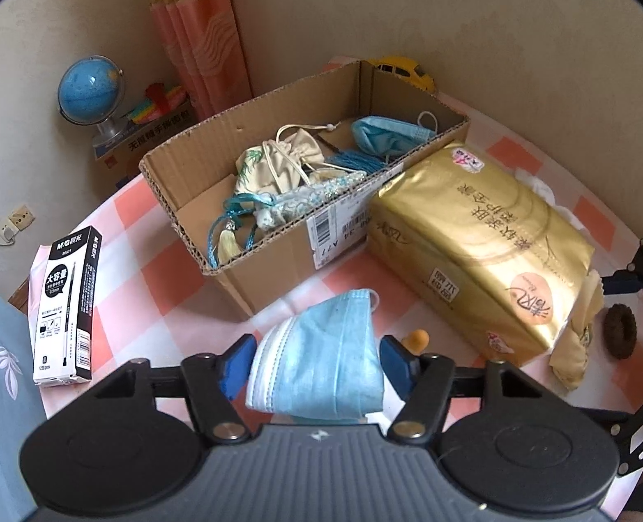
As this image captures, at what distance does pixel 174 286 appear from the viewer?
22.2 centimetres

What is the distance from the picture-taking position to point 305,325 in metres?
0.145

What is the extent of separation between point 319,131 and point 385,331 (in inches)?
8.09

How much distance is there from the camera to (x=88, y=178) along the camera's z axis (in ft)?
2.791

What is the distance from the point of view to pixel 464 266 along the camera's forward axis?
0.477 ft

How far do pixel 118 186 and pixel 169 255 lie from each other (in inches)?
30.13

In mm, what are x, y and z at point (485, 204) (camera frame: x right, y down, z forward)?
(98, -34, 162)

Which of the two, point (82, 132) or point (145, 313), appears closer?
point (145, 313)

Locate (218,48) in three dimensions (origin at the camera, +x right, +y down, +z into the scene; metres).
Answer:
(-0.244, -0.510, 0.572)

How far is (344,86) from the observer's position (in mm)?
270

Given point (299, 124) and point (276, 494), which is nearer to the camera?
point (276, 494)

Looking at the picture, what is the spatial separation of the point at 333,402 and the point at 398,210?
106mm

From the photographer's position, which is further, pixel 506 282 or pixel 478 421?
pixel 506 282

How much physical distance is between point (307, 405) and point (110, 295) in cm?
21.2

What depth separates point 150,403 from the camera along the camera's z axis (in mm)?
63

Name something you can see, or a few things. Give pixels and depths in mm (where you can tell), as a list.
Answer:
- cream pouch [277, 164]: 227 mm
- globe [90, 90]: 551 mm
- folded blue face mask [322, 354]: 128 mm
- cardboard box [261, 276]: 165 mm
- brown ring [620, 337]
- black pen box [67, 295]: 201 mm

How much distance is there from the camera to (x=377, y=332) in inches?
7.51

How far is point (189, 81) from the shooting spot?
2.116ft
